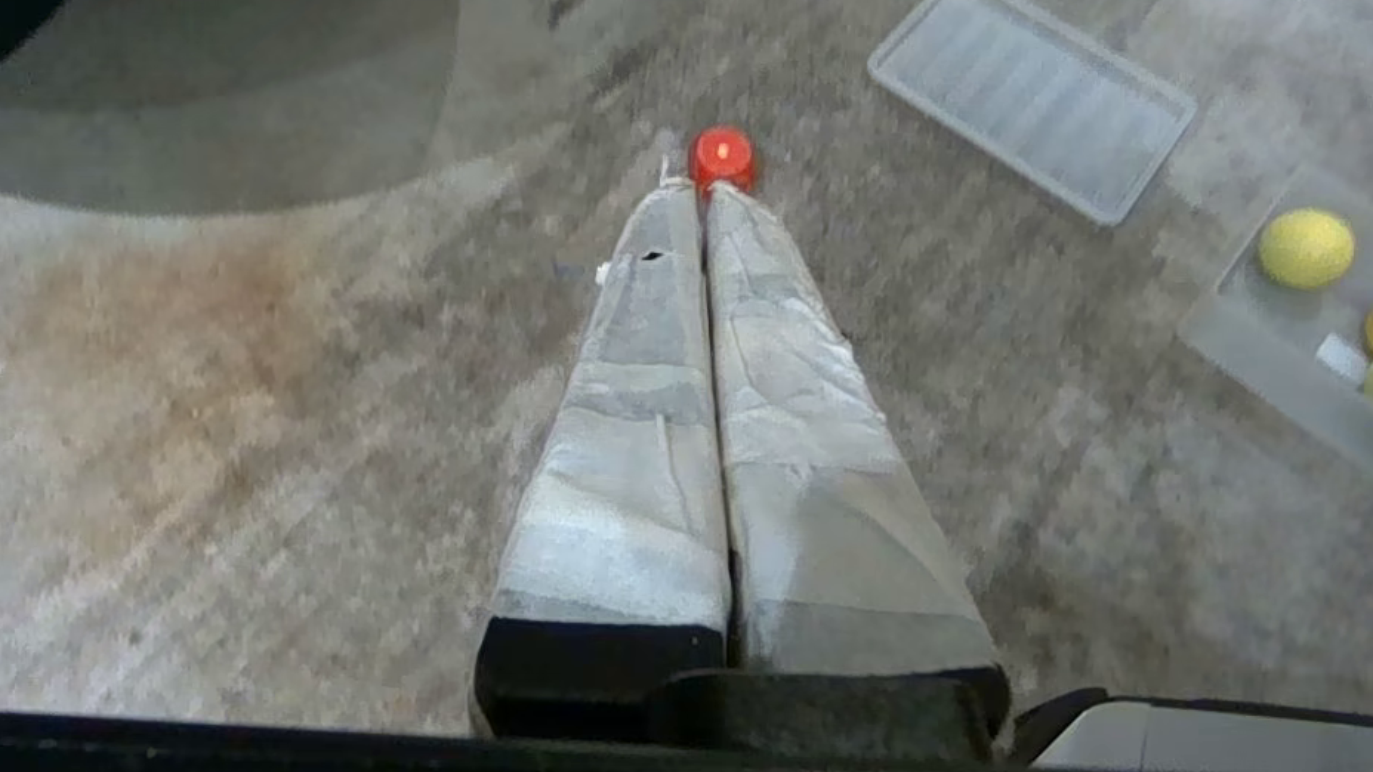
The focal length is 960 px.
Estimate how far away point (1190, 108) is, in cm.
91.2
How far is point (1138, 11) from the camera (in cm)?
97.3
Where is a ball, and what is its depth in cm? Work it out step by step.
Pixel: (1307, 244)
Edges: (1307, 209), (1307, 289)
Apparent span = 289 - 209 = 80 px
Actual span ≈ 6.6 cm
Distance = focal length · actual span / apparent span = 960 · 6.6 / 80 = 79.2 cm
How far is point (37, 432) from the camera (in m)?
0.732
